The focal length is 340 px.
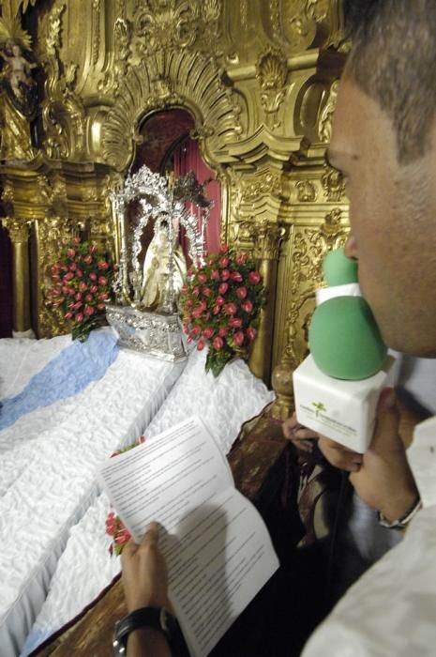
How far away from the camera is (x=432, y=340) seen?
425 millimetres

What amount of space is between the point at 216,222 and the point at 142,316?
101cm

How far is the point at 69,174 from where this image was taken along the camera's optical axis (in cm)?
319

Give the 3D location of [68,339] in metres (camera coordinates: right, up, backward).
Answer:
(-1.32, -0.10, -2.99)

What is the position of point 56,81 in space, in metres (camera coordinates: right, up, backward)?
(-1.59, 2.44, -3.34)

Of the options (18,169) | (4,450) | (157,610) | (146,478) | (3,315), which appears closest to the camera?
(157,610)

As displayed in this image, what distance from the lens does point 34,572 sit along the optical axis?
142cm

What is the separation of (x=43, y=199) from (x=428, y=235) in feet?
13.3

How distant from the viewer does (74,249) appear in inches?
118

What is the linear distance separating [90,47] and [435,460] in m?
4.13

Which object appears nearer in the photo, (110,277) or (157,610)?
(157,610)

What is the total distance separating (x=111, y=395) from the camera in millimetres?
2359

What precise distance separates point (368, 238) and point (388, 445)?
0.37m

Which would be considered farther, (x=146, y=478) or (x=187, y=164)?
(x=187, y=164)

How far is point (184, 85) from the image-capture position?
8.64ft

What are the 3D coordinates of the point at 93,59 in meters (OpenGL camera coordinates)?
(-1.15, 2.48, -3.12)

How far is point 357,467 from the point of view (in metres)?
0.63

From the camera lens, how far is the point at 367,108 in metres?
0.40

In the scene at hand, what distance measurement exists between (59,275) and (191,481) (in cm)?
264

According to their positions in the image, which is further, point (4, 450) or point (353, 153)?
point (4, 450)

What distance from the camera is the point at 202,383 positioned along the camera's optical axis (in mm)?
2176

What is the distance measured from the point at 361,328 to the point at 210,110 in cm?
264

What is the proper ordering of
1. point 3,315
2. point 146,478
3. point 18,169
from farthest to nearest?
1. point 3,315
2. point 18,169
3. point 146,478
